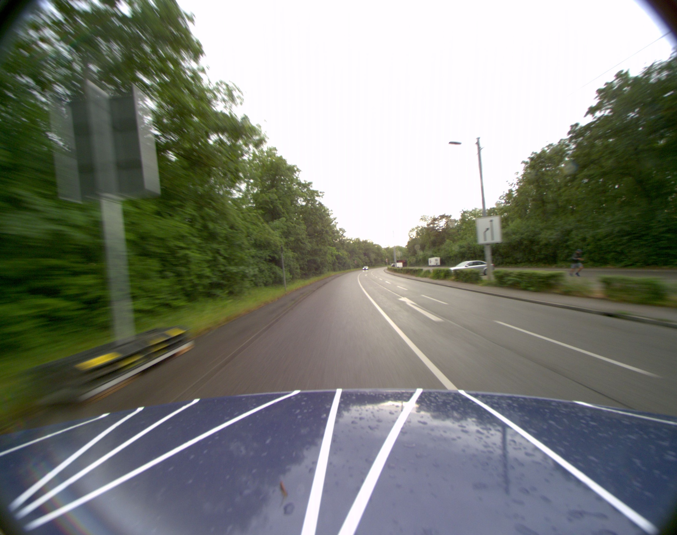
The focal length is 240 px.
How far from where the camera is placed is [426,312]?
26.9 ft

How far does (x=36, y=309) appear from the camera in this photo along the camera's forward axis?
14.6ft

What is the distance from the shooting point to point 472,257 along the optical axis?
50018 mm

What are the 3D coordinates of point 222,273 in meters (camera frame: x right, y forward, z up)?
(-5.52, 11.19, -0.18)

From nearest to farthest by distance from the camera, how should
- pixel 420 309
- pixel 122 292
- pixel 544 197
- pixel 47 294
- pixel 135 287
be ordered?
pixel 47 294 → pixel 122 292 → pixel 135 287 → pixel 420 309 → pixel 544 197

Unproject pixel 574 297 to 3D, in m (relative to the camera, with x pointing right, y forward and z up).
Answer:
(8.69, 8.79, -1.03)

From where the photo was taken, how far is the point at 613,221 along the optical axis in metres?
21.6

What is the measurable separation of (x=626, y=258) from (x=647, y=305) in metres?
23.2

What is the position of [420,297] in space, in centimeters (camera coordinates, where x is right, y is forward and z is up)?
(406, 1192, -137)

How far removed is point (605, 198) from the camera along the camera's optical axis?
3180 centimetres

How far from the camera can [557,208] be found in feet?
109

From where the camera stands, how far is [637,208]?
820 inches

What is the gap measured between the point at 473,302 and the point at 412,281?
43.4ft

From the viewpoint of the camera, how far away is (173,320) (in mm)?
7831

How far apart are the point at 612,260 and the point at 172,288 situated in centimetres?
3615

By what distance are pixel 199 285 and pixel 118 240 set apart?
4.02 meters

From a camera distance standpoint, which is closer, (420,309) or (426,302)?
(420,309)

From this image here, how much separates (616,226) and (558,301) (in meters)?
21.2

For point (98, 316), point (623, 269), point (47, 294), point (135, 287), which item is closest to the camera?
point (47, 294)

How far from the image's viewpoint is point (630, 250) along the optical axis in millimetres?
21313

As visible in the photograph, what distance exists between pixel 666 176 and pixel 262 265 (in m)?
29.2

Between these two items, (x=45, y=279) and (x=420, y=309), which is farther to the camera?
(x=420, y=309)

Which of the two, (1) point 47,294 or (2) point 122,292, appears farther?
(2) point 122,292
